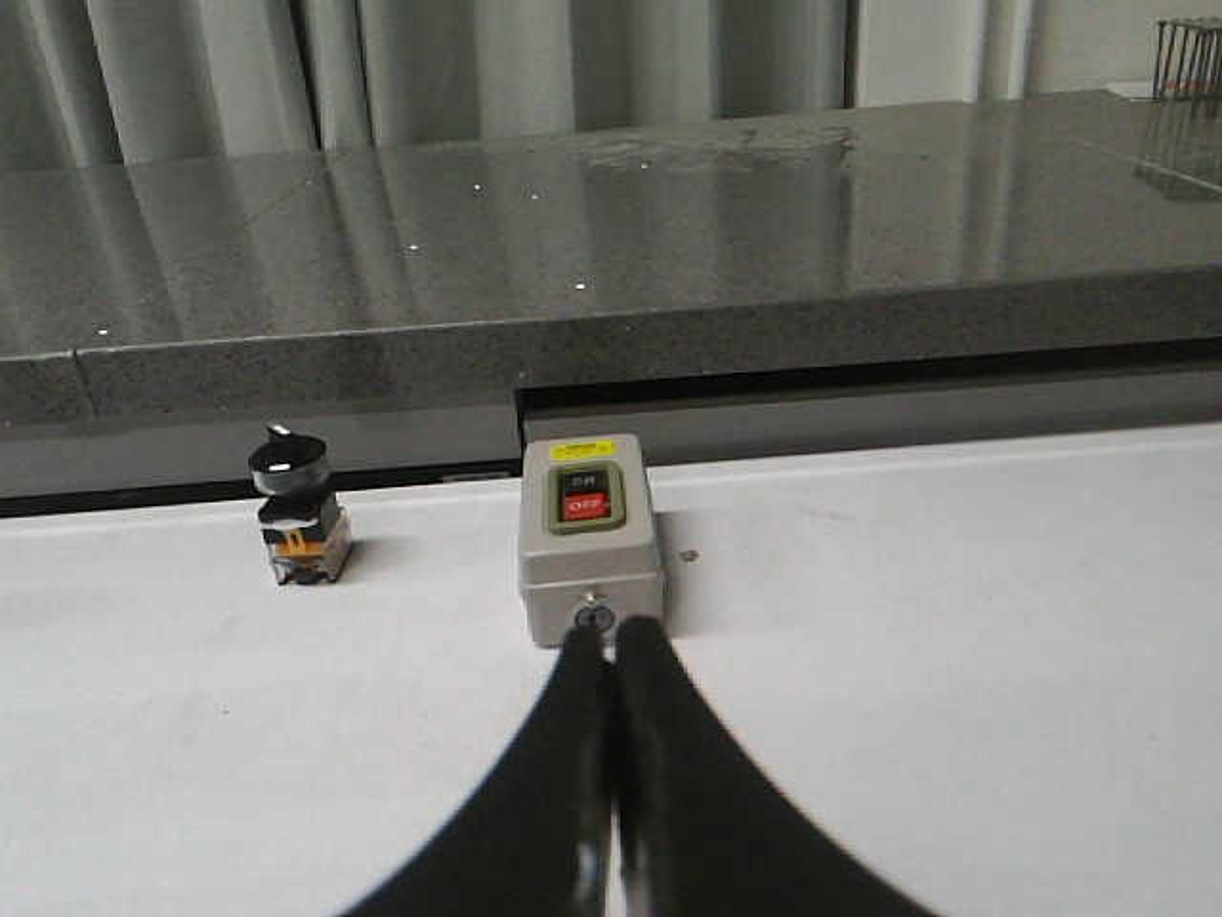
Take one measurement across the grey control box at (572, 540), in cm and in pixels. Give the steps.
True size ≈ 5.6 cm
Edges: (518, 545), (655, 533)
Size in pixels = √((655 − 518)² + (545 − 533)²) = 138 px
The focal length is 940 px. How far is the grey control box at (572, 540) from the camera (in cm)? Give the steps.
Depth = focal length × true size ÷ size in pixels = 940 × 5.6 ÷ 138 = 38.1 cm
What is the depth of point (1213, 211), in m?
0.574
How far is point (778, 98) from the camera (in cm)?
105.4
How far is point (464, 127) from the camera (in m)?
1.073
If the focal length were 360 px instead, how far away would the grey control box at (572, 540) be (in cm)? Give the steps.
Depth = focal length × true size ÷ size in pixels = 360 × 5.6 ÷ 138 = 14.6 cm
